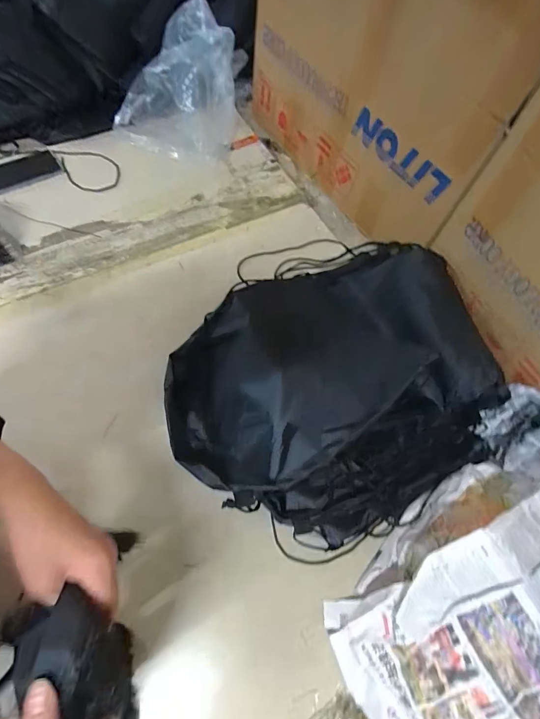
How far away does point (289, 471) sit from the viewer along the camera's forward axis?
18.92 inches

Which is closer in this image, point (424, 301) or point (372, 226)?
point (424, 301)

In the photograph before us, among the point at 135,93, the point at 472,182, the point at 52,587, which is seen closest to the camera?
the point at 52,587

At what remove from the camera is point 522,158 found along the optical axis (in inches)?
20.93

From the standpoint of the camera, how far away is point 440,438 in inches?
24.05

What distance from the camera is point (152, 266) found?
73.0 cm

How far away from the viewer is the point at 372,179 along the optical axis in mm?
735

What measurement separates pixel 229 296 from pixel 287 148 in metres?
0.580

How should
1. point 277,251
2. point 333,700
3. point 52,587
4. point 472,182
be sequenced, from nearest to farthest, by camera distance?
point 52,587, point 333,700, point 472,182, point 277,251

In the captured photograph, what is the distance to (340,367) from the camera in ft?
1.886

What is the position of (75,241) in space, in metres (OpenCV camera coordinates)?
(-0.381, -0.230, 0.728)

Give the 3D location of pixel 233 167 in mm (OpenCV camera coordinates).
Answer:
(-84, -438, 866)

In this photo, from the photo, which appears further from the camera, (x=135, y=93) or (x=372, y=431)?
(x=135, y=93)

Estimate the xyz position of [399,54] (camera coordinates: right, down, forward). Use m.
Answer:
(0.268, -0.636, 0.812)

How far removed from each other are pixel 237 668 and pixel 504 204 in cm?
76.1

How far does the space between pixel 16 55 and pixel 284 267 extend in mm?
749

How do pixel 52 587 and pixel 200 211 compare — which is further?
pixel 200 211

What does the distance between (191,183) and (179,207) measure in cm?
6.4

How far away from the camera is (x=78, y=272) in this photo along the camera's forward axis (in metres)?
0.692

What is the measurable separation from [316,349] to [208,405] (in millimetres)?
188

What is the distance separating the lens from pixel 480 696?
1.341ft

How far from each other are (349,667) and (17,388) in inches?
24.31

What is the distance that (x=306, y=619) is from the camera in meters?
0.490
